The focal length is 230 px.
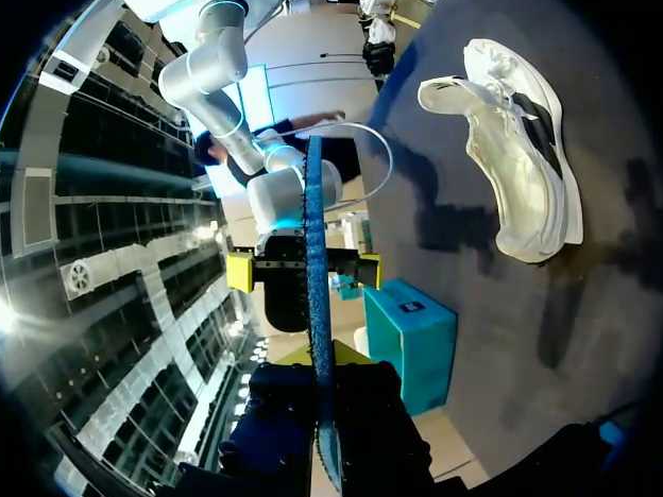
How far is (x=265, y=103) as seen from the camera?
4.340 feet

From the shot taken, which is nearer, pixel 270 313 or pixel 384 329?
pixel 270 313

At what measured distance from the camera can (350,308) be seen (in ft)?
8.569

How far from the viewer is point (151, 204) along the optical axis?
12.556ft

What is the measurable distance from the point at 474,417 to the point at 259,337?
22.466 ft

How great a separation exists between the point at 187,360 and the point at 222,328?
177.1 cm

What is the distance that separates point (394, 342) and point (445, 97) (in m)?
0.846

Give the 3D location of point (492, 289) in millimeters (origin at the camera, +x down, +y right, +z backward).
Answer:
(68, 280, -312)

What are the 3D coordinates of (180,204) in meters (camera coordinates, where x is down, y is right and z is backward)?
(-1.188, -3.954, -4.847)

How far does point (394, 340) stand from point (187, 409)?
545.2 cm

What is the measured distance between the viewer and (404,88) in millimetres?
450

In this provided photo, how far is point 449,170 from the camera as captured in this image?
38.5cm

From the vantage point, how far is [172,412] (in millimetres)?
2896

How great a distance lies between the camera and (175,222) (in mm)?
4635

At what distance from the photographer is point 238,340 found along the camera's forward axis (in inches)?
241.16

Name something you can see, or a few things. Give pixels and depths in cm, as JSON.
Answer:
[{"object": "insole", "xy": [315, 261], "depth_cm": 7.8}]

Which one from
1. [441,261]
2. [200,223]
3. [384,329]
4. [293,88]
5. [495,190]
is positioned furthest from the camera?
[200,223]

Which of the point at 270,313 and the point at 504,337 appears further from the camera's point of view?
the point at 504,337
